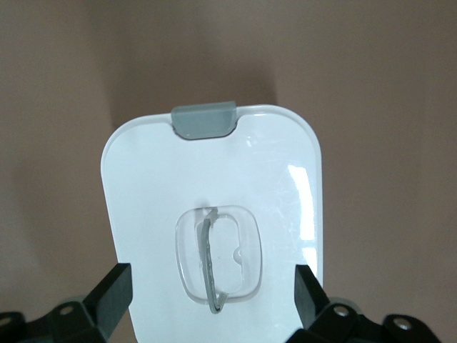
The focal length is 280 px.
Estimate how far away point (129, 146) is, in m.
0.28
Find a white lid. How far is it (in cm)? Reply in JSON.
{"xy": [259, 171], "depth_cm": 29.2}
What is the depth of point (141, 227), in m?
0.31
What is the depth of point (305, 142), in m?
0.28
